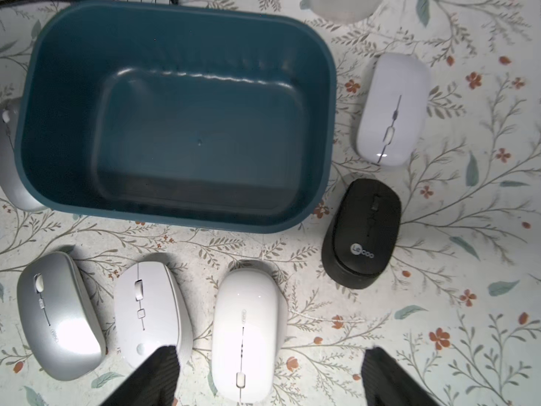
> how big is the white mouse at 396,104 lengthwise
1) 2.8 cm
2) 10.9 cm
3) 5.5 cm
2
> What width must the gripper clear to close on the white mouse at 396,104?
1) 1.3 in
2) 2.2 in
2
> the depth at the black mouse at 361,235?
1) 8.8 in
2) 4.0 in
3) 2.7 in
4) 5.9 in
1
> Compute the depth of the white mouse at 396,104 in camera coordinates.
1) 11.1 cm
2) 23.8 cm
2
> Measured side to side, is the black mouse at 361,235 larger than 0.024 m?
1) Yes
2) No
1
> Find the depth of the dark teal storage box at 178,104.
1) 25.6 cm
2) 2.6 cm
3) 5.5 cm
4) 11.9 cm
1
